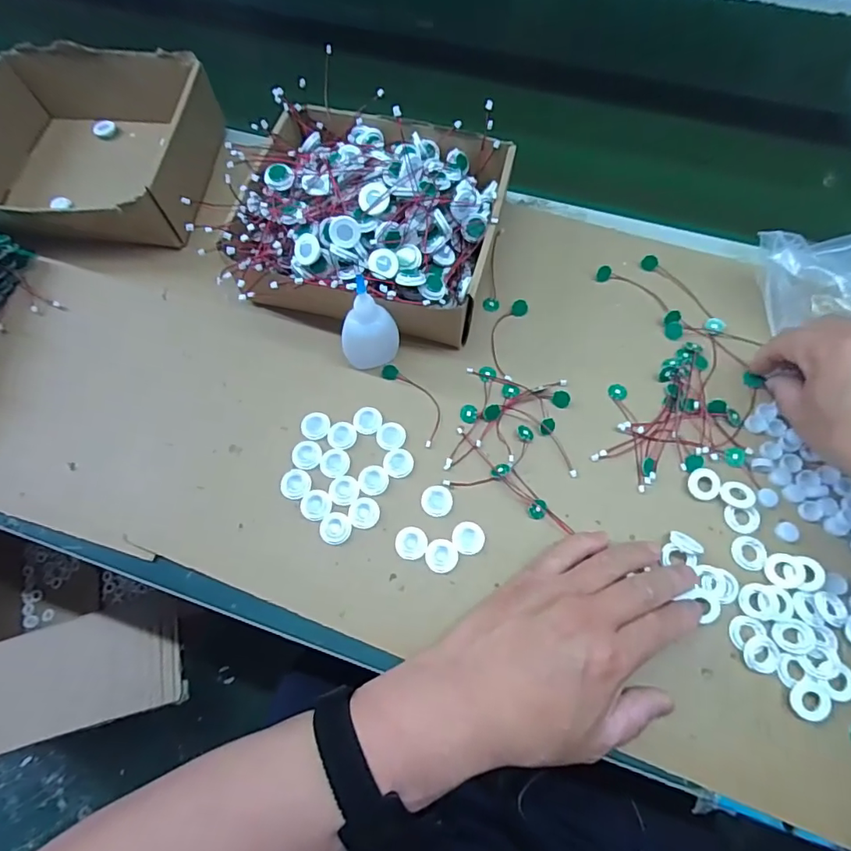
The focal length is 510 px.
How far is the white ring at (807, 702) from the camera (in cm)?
31.9
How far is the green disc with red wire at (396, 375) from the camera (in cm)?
41.4
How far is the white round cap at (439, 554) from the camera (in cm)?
36.5
